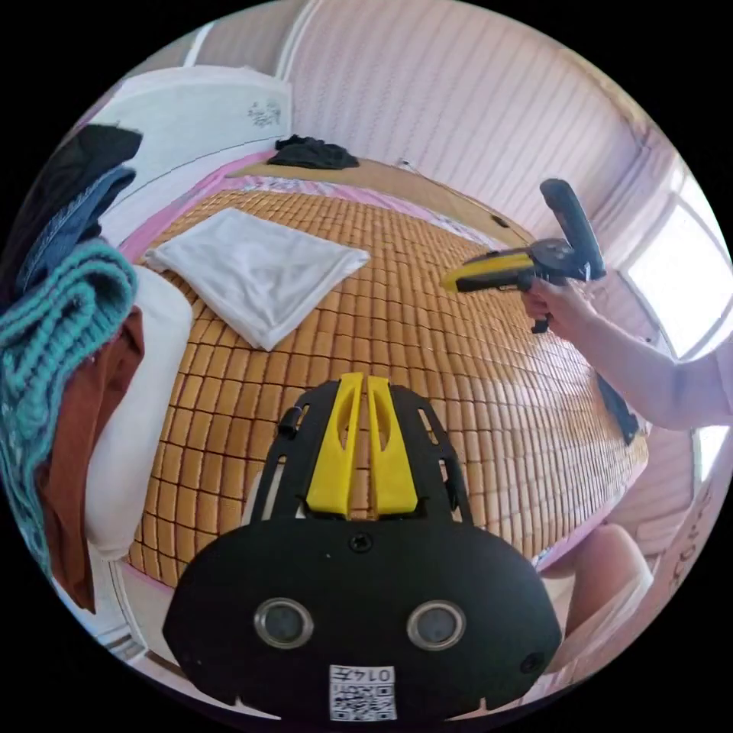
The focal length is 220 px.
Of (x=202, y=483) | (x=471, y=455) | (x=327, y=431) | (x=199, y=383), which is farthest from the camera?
(x=471, y=455)

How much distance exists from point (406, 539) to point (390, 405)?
0.060m

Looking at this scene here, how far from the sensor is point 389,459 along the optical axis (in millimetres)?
74

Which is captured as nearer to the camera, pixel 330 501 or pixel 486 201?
pixel 330 501

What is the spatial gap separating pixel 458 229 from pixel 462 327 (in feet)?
1.818

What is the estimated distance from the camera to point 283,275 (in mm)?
281

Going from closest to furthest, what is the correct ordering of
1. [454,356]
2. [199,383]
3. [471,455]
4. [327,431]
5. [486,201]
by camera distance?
1. [327,431]
2. [199,383]
3. [471,455]
4. [454,356]
5. [486,201]

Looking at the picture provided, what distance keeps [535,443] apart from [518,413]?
59 millimetres

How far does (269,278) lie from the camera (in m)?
0.273

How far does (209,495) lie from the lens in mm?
150

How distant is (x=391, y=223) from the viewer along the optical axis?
482mm

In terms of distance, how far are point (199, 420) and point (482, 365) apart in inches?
15.22

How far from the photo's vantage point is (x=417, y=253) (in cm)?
42.4

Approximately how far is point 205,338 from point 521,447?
1.500 feet

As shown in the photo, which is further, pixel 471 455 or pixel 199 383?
pixel 471 455

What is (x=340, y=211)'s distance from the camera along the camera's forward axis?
0.457 metres

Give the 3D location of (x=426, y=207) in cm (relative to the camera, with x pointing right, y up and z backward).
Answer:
(22.0, 64.7, -67.0)

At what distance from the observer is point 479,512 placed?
206 mm

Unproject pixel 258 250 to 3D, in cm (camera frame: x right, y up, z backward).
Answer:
(-18.7, 20.6, -29.8)

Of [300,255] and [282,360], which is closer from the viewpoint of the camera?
[282,360]

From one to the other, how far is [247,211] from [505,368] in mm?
648

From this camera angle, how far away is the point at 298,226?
0.377 meters

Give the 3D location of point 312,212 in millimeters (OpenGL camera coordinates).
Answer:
(-139, 392, -425)
